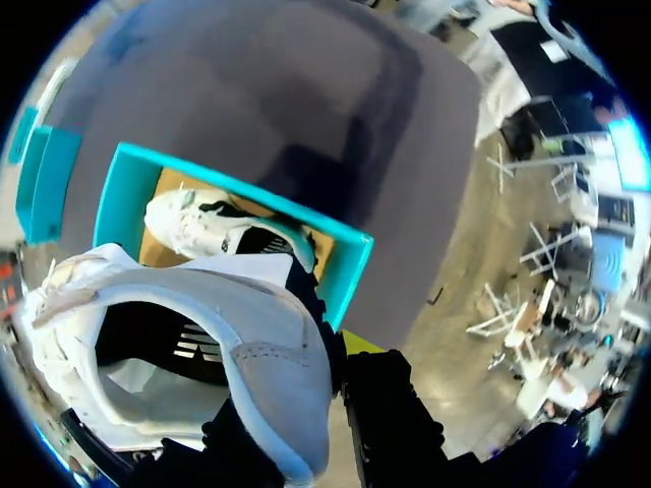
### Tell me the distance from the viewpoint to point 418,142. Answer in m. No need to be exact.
Roughly 0.37 m from the viewpoint.

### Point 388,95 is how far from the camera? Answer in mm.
Point 388,95 sits about 346 mm away.

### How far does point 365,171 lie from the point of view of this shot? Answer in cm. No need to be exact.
Looks like 36 cm.

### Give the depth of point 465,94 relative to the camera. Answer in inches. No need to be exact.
Roughly 15 in.

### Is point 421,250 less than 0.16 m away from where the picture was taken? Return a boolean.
false

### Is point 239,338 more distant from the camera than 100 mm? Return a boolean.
false

